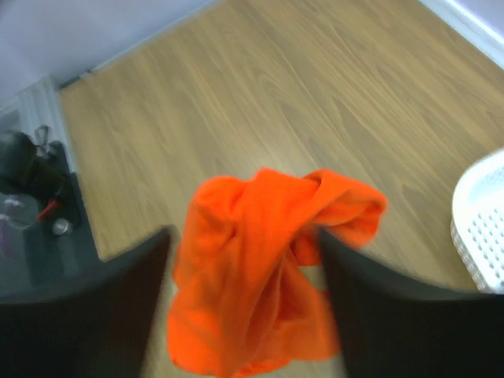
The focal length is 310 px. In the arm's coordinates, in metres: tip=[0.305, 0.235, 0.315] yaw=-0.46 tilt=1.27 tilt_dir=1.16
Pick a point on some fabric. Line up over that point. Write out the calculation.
Fabric: pixel (247, 314)
Going straight down, the gripper lands at: (242, 231)
Error right in the picture ≈ 0.002 m
Error up in the picture ≈ -0.037 m
Picture right, in the arm's axes = (cos(yaw), sin(yaw)) = (cos(-0.46), sin(-0.46)) = (0.896, -0.444)
Picture up, in the arm's axes = (-sin(yaw), cos(yaw)) = (0.444, 0.896)
Move = error right × picture right + error up × picture up = 0.002 × (0.896, -0.444) + (-0.037) × (0.444, 0.896) = (-0.015, -0.034) m
New position = tip + move = (0.305, 0.235) + (-0.015, -0.034) = (0.290, 0.201) m
Length of the move = √((-0.015)² + (-0.034)²) = 0.037 m
Lined up to begin with (within 0.02 m)? 0.037 ≥ 0.02, so no
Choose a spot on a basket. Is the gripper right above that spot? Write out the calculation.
Basket: pixel (478, 196)
Going straight down, the gripper lands at: (242, 231)
Error right in the picture ≈ 0.255 m
Error up in the picture ≈ 0.105 m
Picture right, in the arm's axes = (cos(yaw), sin(yaw)) = (cos(-0.46), sin(-0.46)) = (0.896, -0.444)
Picture up, in the arm's axes = (-sin(yaw), cos(yaw)) = (0.444, 0.896)
Move = error right × picture right + error up × picture up = 0.255 × (0.896, -0.444) + 0.105 × (0.444, 0.896) = (0.275, -0.019) m
New position = tip + move = (0.305, 0.235) + (0.275, -0.019) = (0.580, 0.216) m
Length of the move = √(0.275² + (-0.019)²) = 0.276 m
Lined up (within 0.02 m)? 0.276 ≥ 0.02, so no
